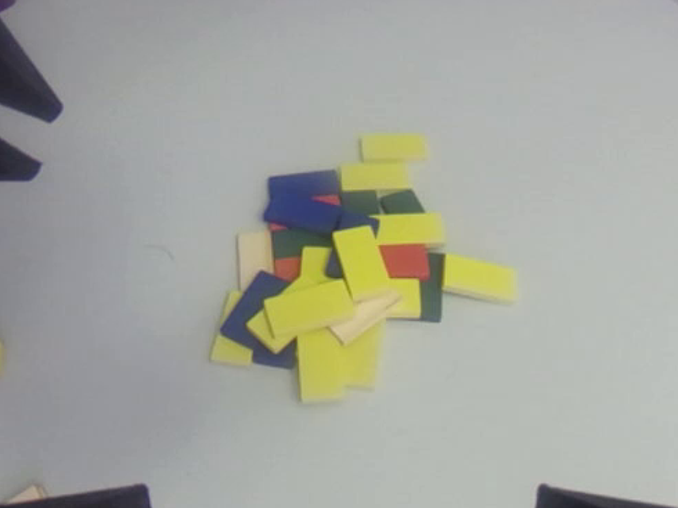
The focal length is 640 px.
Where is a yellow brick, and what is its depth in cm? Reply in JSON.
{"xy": [476, 278], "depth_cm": 34.0}
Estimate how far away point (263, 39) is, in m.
0.459
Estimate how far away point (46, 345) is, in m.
0.328
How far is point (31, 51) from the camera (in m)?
0.466
